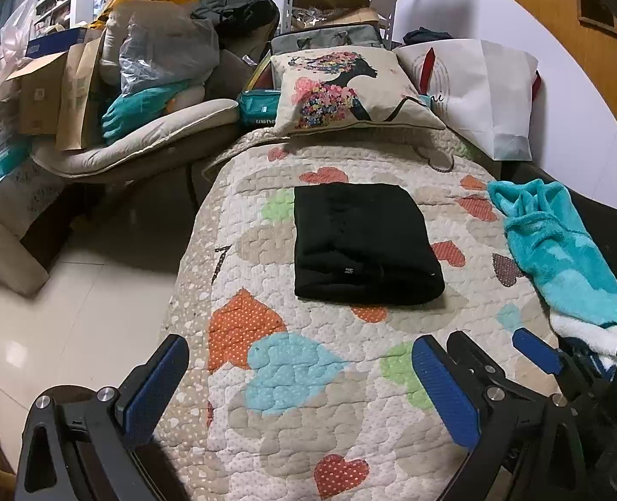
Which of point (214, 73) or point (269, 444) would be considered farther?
point (214, 73)

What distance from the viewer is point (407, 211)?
34.1 cm

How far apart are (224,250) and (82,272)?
79.4 centimetres

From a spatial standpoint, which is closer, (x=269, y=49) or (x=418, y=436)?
(x=418, y=436)

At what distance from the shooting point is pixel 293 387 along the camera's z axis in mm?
220

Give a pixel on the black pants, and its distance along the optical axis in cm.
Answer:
(364,244), 27.5 cm

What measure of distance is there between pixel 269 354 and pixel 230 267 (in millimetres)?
130

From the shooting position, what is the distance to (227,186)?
0.481 m

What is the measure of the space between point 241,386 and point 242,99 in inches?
25.16

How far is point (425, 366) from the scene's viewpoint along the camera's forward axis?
0.096 meters

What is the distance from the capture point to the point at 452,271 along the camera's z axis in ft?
1.147

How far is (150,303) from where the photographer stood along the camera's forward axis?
66.8 cm

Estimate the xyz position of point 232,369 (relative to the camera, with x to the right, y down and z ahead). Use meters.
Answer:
(-0.073, 0.115, 0.232)

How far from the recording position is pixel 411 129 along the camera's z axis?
2.018 feet

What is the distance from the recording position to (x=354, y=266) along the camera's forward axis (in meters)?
0.268

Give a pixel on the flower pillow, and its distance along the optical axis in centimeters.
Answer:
(345, 91), 48.9 centimeters

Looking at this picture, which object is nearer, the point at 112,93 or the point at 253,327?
the point at 253,327

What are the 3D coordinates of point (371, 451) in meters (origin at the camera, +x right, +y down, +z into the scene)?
(0.056, 0.171, 0.174)

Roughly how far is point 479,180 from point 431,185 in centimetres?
18.3

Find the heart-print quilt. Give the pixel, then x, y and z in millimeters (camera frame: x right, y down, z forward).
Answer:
(302, 399), at (-5, 133, 211)
